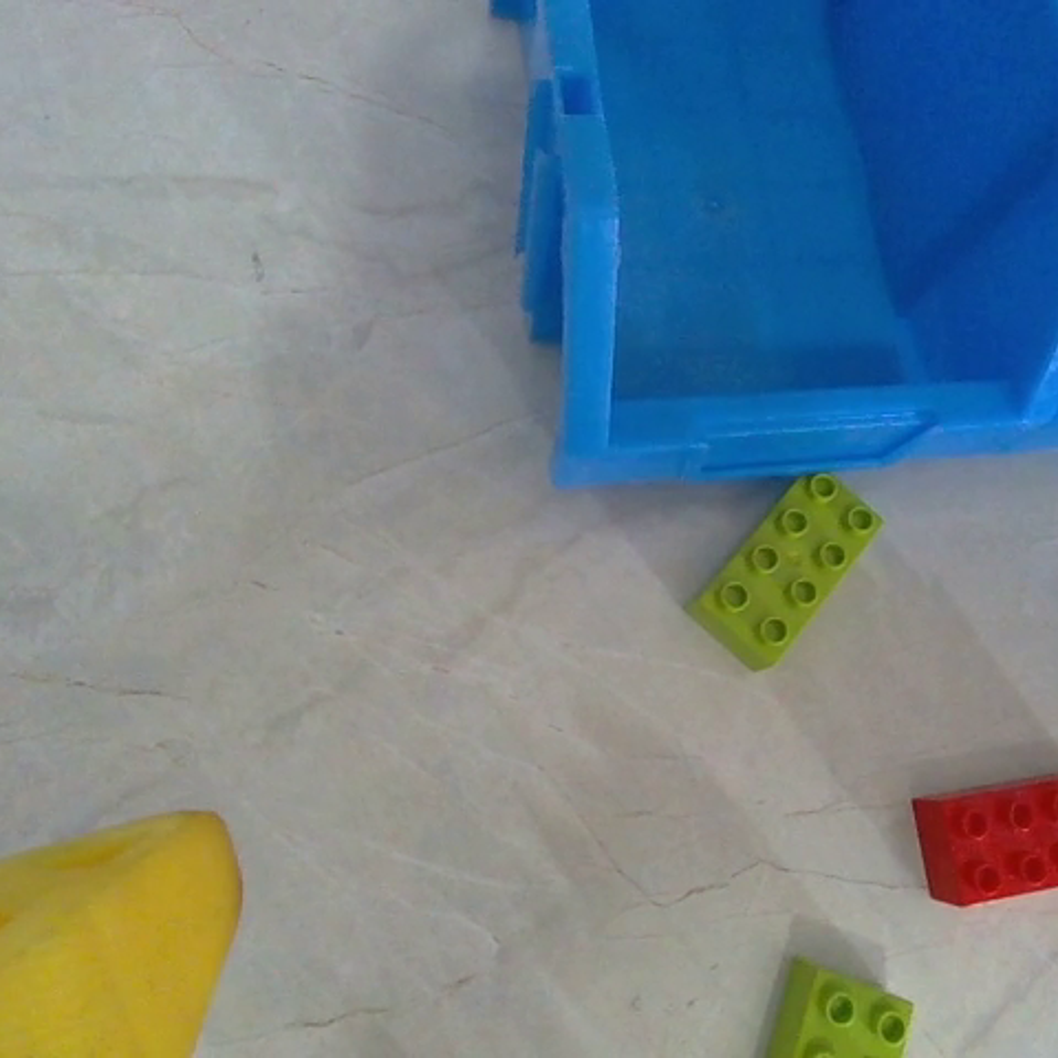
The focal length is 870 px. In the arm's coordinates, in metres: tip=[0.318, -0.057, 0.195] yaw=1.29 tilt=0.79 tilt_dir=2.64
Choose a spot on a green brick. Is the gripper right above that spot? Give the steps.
Green brick: at (787, 569)
Spot straight below the gripper: (526, 830)
Gap right in the image ≈ 0.078 m
Gap up in the image ≈ 0.078 m
Image right, in the arm's axes = (cos(yaw), sin(yaw)) = (cos(1.29), sin(1.29)) = (0.277, 0.961)
Image up, in the arm's axes = (-sin(yaw), cos(yaw)) = (-0.961, 0.277)
Move = gap right * image right + gap up * image up = 0.078 * (0.277, 0.961) + 0.078 * (-0.961, 0.277) = (-0.053, 0.097) m
New position = tip + move = (0.318, -0.057) + (-0.053, 0.097) = (0.265, 0.040) m
Distance to move = sqrt((-0.053)^2 + 0.097^2) = 0.111 m
Lined up (within 0.02 m)? 0.111 >= 0.02, so no
